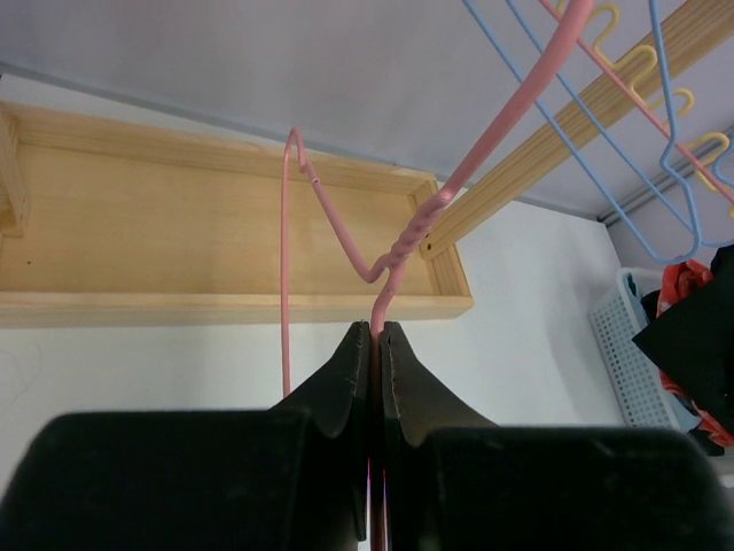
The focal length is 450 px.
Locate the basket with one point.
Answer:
[625, 333]

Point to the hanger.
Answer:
[415, 229]

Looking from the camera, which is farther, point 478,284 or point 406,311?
point 478,284

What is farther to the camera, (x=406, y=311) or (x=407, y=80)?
(x=407, y=80)

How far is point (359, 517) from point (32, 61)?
2.358 feet

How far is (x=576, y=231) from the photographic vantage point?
95.1 cm

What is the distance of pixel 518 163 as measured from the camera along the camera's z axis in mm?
538

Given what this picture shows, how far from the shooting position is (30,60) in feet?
1.830

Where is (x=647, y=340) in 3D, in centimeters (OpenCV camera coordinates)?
(39.6, 9.2, 64.0)

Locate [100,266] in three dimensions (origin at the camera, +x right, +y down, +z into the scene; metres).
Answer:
(-0.297, -0.010, 0.483)

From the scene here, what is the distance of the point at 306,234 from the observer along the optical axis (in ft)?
2.054

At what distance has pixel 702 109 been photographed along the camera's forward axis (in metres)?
0.778

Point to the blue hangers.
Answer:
[559, 131]

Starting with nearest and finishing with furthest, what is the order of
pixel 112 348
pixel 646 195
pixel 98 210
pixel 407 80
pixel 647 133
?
pixel 112 348, pixel 98 210, pixel 407 80, pixel 647 133, pixel 646 195

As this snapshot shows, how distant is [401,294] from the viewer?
65.1cm

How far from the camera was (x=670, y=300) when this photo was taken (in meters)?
0.677

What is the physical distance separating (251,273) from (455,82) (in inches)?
16.29

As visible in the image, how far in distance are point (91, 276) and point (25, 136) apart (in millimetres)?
181

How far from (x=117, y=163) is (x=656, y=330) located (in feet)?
2.487

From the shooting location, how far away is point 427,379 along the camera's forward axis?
0.309ft
